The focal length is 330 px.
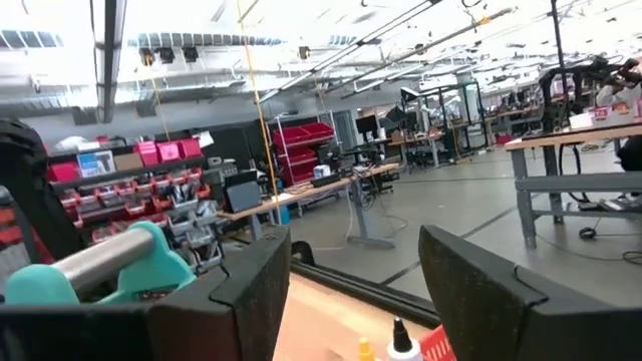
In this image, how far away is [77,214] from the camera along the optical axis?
192.0 cm

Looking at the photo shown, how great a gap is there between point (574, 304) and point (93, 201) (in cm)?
238.0

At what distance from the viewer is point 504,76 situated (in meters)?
5.415

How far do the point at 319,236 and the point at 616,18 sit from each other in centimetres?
508.1

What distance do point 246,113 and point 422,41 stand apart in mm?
3143

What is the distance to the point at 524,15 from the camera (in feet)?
15.610

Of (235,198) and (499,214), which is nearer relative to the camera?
(235,198)

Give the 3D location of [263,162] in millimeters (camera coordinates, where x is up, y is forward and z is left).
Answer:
(299, 5135, 936)

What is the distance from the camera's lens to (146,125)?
15.101 feet

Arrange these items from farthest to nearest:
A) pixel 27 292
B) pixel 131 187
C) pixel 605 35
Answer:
pixel 605 35
pixel 131 187
pixel 27 292

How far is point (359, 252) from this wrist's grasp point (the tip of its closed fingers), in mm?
3134

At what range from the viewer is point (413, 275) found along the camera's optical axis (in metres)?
2.413

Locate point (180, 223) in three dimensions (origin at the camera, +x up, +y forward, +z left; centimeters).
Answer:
(-27.3, 213.8, 94.3)

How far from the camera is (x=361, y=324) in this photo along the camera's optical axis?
0.481m

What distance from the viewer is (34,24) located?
2968 millimetres

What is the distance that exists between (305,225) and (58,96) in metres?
3.484

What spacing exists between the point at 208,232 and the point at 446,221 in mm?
2433

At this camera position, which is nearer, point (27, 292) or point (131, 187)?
point (27, 292)

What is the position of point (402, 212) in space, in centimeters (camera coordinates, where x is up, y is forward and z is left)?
(-38.6, 414.2, -102.4)

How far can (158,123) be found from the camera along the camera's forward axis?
15.328ft

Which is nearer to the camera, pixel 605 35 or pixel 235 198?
pixel 235 198

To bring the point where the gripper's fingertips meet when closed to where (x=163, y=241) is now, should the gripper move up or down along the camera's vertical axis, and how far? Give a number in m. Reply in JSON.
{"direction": "down", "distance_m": 0.032}

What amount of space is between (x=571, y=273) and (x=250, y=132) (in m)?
4.319

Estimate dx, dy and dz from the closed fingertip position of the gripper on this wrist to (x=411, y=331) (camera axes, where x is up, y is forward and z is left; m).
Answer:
(-0.184, 0.328, -0.110)

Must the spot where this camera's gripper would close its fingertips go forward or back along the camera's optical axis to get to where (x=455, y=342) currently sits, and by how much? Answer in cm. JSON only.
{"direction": "back", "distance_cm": 2.7}

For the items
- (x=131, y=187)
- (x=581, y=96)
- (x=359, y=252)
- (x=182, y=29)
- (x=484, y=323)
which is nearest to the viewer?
(x=484, y=323)

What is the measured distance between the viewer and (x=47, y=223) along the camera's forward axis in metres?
0.523
